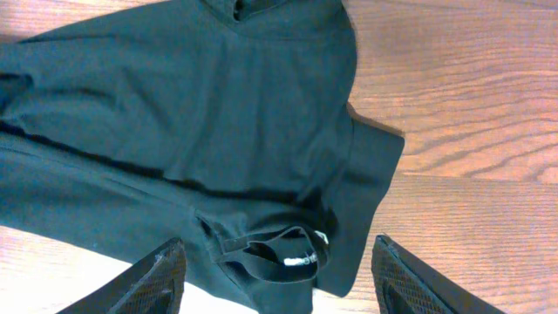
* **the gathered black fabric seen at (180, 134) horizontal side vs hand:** left
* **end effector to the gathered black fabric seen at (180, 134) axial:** 25.1 cm
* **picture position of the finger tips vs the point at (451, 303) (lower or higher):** higher
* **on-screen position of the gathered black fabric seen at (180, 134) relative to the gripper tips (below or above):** above
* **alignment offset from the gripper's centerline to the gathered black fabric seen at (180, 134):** left by 11.8 cm, then down by 4.8 cm
